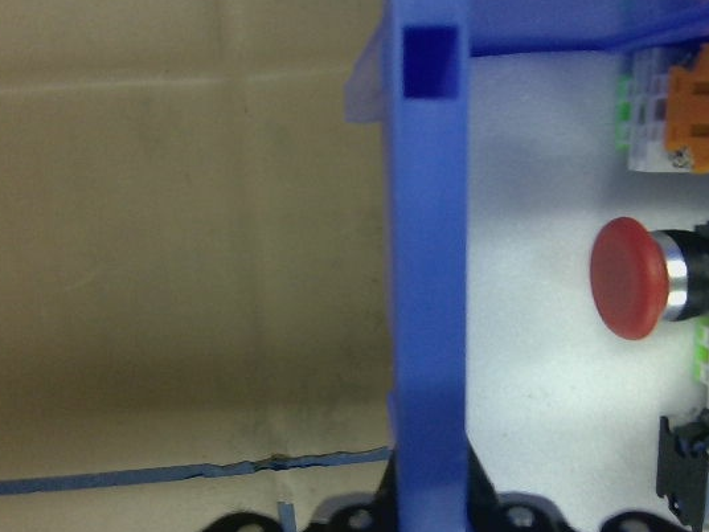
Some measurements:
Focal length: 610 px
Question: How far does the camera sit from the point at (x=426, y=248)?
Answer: 0.099 meters

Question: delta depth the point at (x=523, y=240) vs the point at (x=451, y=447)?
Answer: 0.152 meters

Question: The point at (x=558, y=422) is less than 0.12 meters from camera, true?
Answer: no

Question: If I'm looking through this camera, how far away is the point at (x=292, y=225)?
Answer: 0.332 meters

